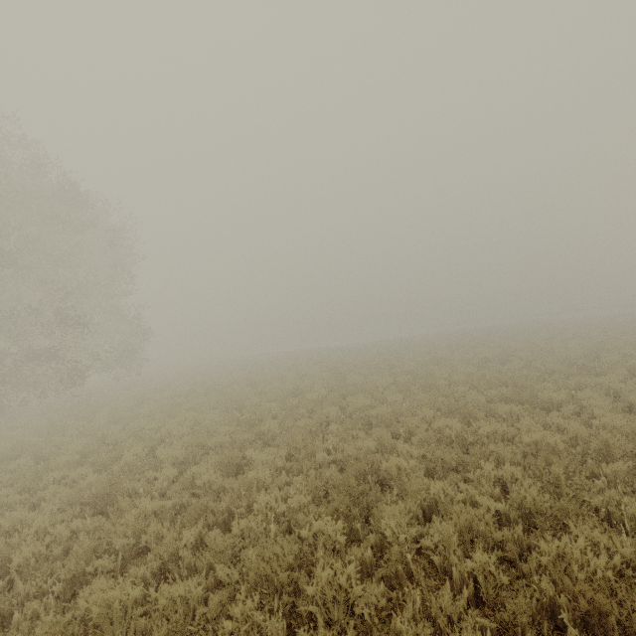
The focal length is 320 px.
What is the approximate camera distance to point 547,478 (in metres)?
4.97

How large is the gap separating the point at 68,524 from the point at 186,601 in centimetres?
383

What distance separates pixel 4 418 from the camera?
17.0 metres

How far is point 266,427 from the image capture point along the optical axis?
31.3ft

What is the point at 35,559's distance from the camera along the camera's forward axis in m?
4.84

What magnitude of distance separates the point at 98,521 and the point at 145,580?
2.17 metres

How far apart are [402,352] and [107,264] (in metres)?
25.2

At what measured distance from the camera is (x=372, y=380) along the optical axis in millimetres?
16859

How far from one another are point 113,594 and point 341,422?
7.05m

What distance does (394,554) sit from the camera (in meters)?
4.11

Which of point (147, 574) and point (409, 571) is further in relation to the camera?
point (147, 574)

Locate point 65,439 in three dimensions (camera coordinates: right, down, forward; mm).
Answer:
(-8941, 4304, 11242)

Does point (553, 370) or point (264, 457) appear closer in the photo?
point (264, 457)

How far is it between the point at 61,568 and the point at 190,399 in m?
12.9

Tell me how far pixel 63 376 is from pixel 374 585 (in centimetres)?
2103

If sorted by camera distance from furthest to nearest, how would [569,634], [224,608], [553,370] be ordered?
[553,370]
[224,608]
[569,634]

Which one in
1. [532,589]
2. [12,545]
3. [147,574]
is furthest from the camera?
[12,545]

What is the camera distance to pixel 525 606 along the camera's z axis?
3.03 m

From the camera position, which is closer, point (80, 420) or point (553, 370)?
point (553, 370)

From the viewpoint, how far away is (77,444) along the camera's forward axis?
9.95 meters
